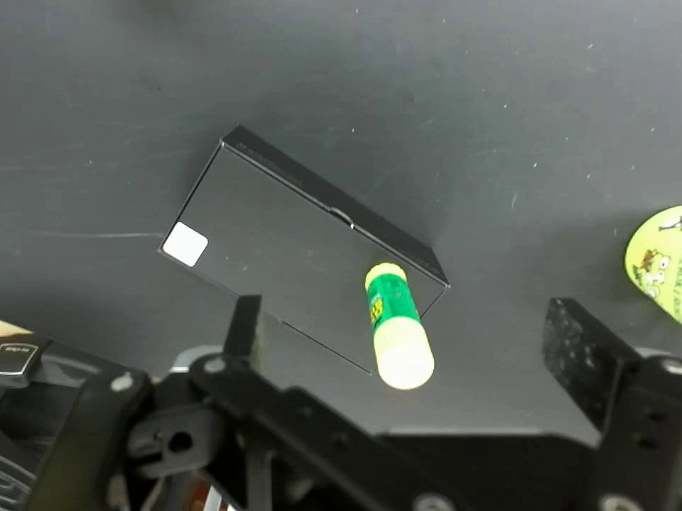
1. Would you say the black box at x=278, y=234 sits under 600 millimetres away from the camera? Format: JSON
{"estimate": true}
